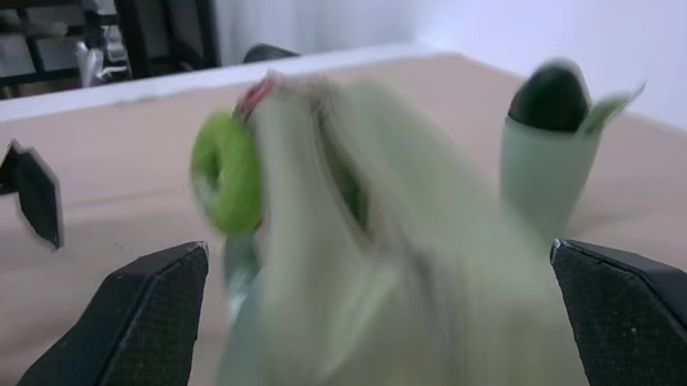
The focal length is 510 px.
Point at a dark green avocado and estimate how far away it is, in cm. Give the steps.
Location: (550, 103)
Edge pixels: (522, 85), (588, 107)
Size in the image = √((588 − 522)² + (107 − 85)²) = 70 px
Actual size ≈ 4.8 cm
Depth = focal length × actual size ÷ size in the image = 510 × 4.8 ÷ 70 = 35.0 cm
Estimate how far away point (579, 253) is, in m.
0.094
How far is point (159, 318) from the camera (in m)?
0.076
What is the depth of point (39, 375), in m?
0.061
